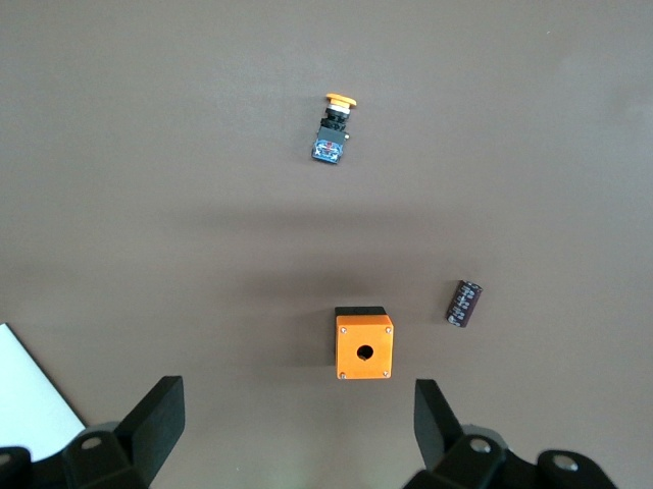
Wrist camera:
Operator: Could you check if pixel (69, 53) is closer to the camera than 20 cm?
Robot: no
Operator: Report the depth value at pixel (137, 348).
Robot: 56.2 cm
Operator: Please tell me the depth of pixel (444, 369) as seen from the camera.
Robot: 60.0 cm
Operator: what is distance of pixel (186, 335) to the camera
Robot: 56.2 cm
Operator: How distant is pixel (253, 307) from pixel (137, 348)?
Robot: 17.9 cm
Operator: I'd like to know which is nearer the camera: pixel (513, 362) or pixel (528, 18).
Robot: pixel (528, 18)
